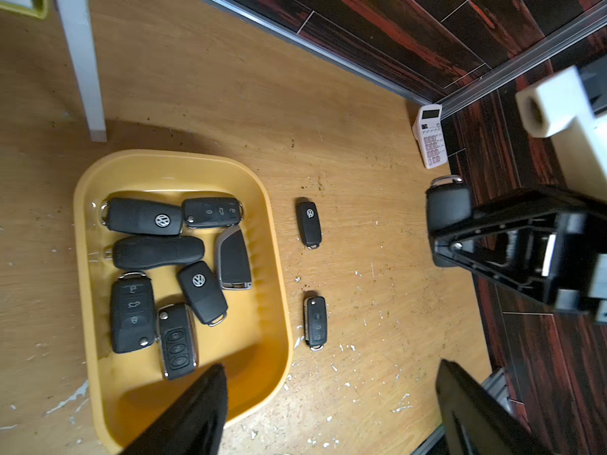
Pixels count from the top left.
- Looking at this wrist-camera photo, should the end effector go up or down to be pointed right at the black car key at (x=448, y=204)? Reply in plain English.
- Direction: up.
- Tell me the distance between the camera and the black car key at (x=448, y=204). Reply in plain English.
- Roughly 19.2 cm.
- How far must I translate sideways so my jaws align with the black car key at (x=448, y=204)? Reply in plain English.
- Looks like 9.0 cm to the right.
